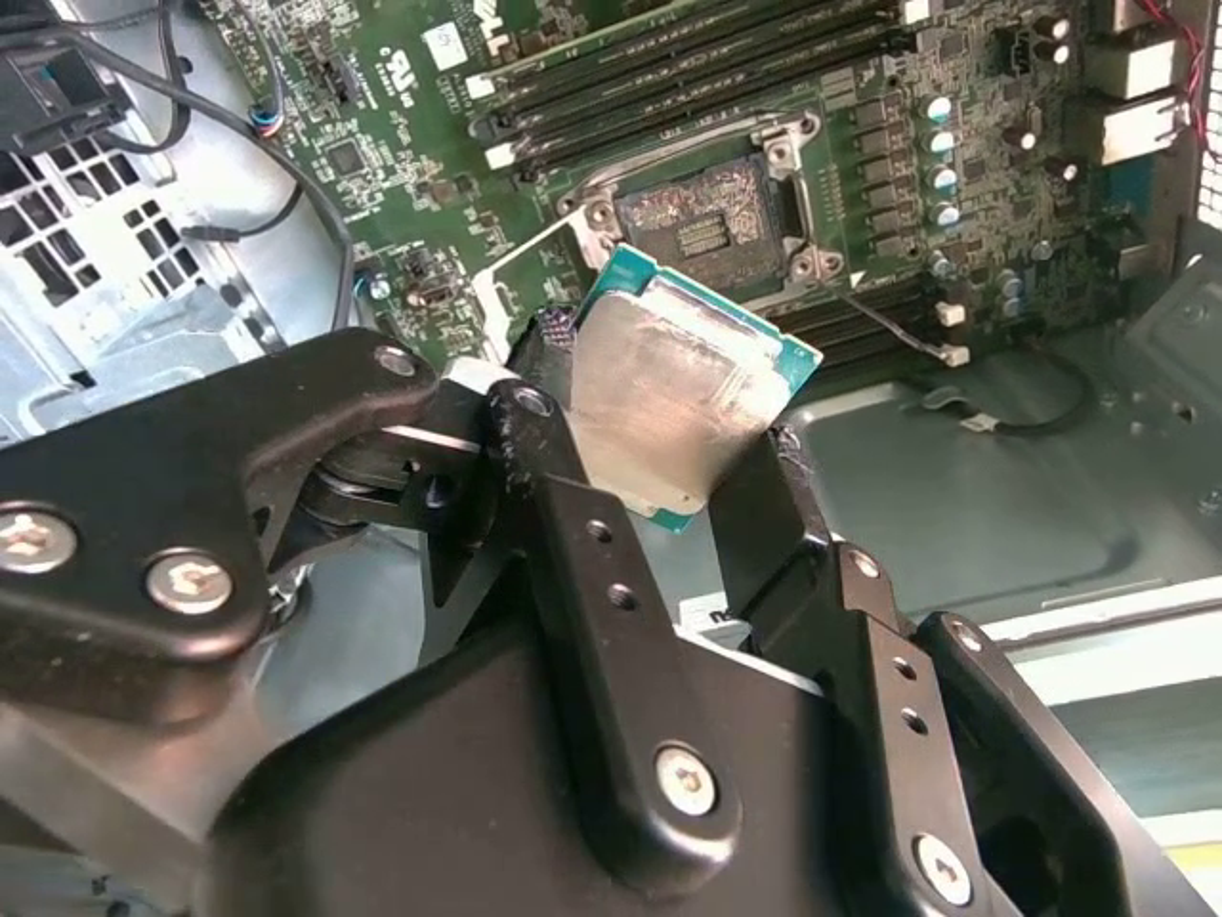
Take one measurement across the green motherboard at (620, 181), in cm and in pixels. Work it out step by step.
Physical span ≈ 30.0 cm
Edge pixels: (319, 181), (1100, 181)
Span in pixels = 1100 - 319 = 781 px
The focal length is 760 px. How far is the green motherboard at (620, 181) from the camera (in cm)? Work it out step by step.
Distance from the camera = focal length * physical span / span in pixels = 760 * 30.0 / 781 = 29.2 cm
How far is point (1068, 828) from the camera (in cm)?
8.7
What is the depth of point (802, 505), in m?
0.132
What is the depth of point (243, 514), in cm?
6.9
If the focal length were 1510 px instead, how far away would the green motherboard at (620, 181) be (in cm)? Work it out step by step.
Distance from the camera = focal length * physical span / span in pixels = 1510 * 30.0 / 781 = 58.0 cm
